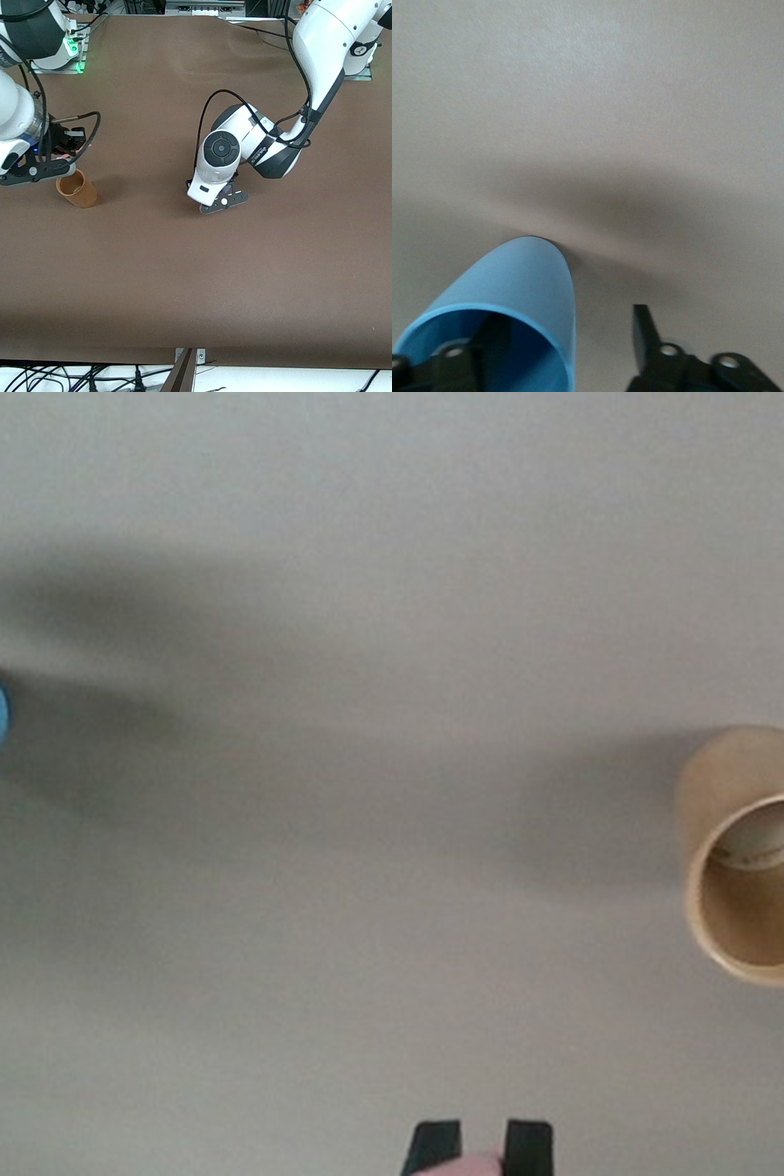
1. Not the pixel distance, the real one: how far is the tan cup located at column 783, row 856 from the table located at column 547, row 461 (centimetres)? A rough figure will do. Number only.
22
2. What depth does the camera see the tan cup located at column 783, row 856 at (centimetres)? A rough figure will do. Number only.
46
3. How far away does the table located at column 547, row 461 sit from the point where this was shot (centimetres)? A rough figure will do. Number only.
46
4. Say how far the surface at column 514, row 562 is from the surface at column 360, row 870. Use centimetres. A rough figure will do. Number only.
18
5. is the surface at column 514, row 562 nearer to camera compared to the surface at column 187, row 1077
Yes.
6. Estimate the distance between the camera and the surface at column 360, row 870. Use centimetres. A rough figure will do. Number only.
54
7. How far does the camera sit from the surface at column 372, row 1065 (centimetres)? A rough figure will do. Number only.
58
